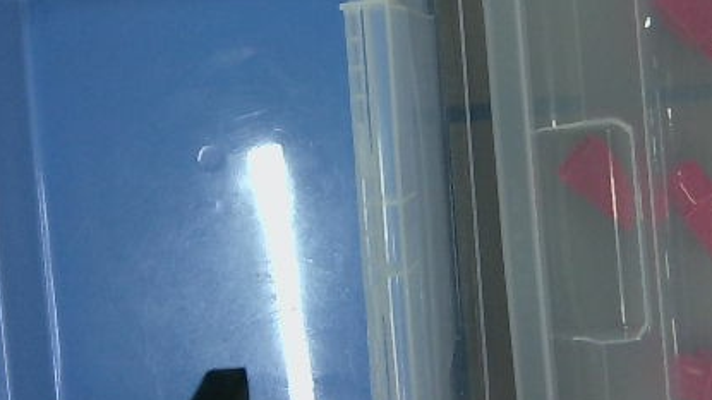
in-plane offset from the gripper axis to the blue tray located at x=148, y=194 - Left by 18.1 cm; down by 3.7 cm
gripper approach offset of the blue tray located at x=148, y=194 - 31.9 cm
